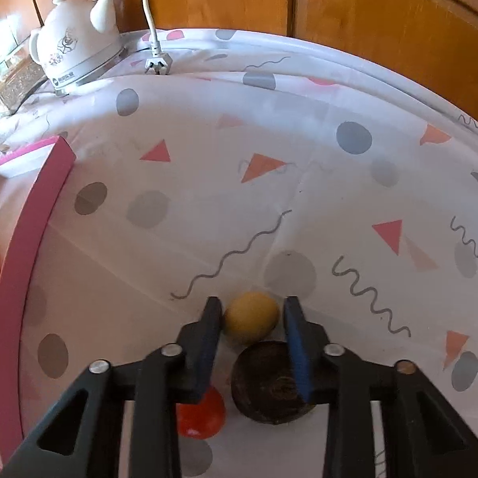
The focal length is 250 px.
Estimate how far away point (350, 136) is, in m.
0.173
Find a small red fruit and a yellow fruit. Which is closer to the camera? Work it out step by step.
Small red fruit: pixel (200, 421), depth ≈ 8.3 cm
Yellow fruit: pixel (251, 315), depth ≈ 10.7 cm
Comparison: 8.3 < 10.7
Closer: small red fruit
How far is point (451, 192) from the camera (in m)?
0.153
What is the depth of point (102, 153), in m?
0.175
